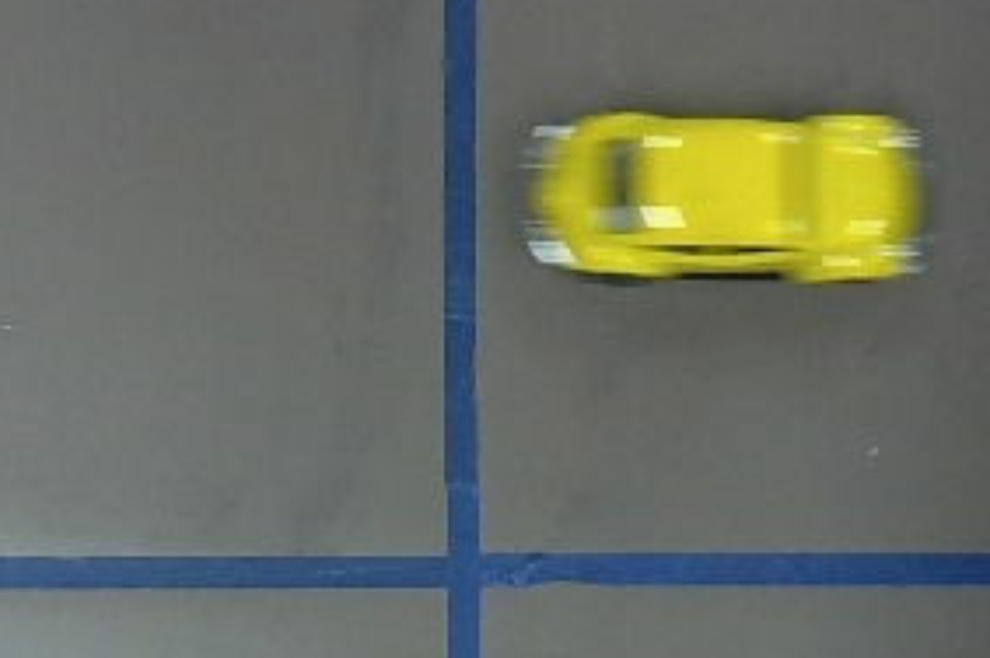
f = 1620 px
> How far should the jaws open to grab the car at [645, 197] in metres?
Roughly 0.044 metres
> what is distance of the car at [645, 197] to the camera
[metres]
Roughly 0.467 metres
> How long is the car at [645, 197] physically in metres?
Roughly 0.116 metres
